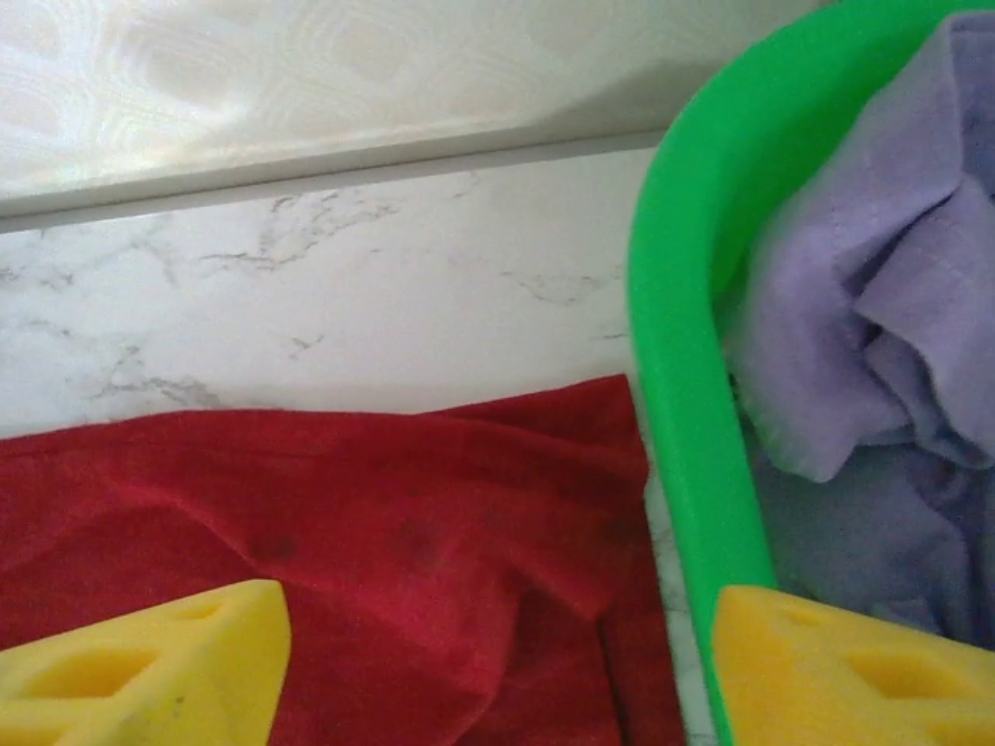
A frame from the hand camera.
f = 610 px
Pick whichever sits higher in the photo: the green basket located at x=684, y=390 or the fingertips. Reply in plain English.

The green basket located at x=684, y=390 is higher in the photo.

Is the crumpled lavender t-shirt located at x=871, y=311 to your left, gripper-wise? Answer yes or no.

No.

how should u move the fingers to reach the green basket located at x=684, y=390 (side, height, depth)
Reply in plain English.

Getting the fingertips onto the green basket located at x=684, y=390 requires moving 0.036 m to the right, 0.018 m up and 0.041 m forward.

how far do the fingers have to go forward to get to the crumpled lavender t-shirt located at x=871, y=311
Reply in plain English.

The crumpled lavender t-shirt located at x=871, y=311 lies ahead of the gripper tips, along the gripper axis, by 0.052 m.

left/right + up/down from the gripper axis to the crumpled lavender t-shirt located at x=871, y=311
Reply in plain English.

In gripper coordinates, pointing the fingers straight at the crumpled lavender t-shirt located at x=871, y=311 calls for a shift of 0.077 m to the right and 0.031 m up.

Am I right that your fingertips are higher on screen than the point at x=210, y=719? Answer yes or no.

Yes.

